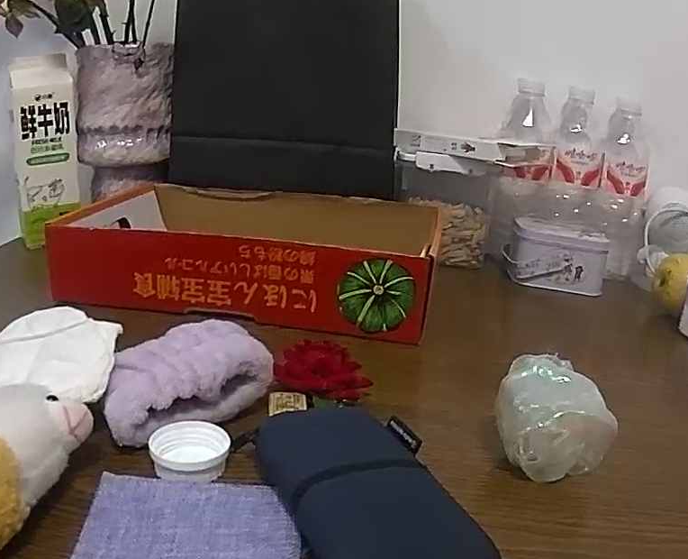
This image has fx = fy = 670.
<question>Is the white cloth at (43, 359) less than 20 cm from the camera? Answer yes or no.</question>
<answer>no</answer>
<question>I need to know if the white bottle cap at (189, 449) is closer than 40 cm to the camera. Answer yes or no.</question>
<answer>yes</answer>
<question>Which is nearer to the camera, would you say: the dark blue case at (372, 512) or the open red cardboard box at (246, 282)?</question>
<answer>dark blue case</answer>
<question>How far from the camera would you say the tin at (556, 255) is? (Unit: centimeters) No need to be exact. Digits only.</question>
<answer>70</answer>
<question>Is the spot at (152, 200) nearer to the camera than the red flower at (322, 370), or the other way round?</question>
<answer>red flower at (322, 370)</answer>
